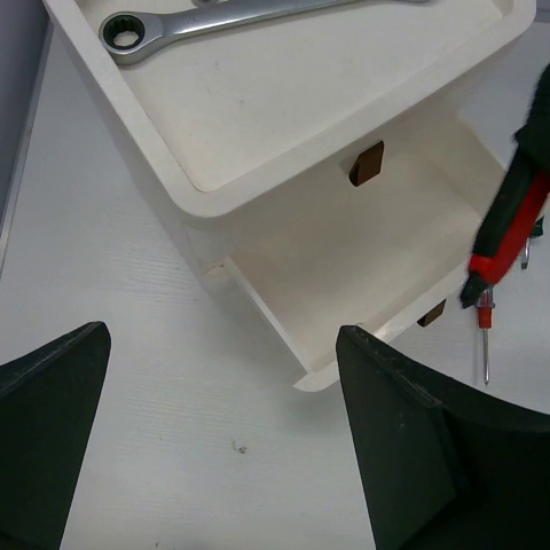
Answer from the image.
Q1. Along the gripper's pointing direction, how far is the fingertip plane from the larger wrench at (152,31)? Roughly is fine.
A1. Close to 22 centimetres.

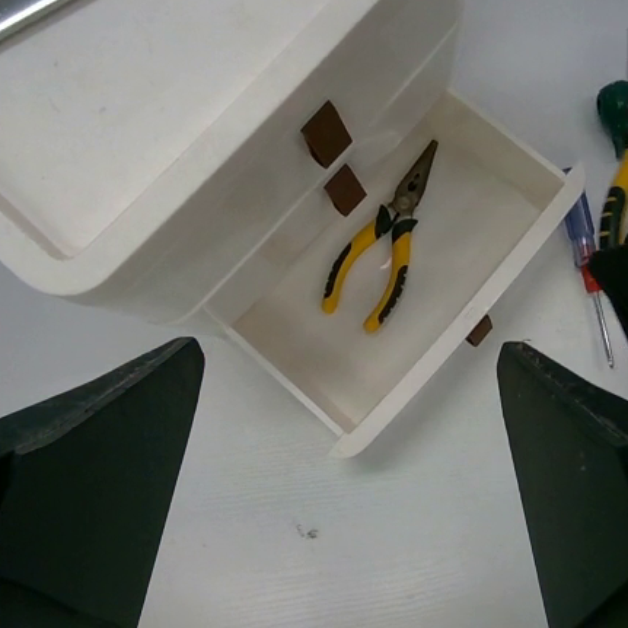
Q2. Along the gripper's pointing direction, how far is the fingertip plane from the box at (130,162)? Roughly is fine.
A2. Close to 11 centimetres.

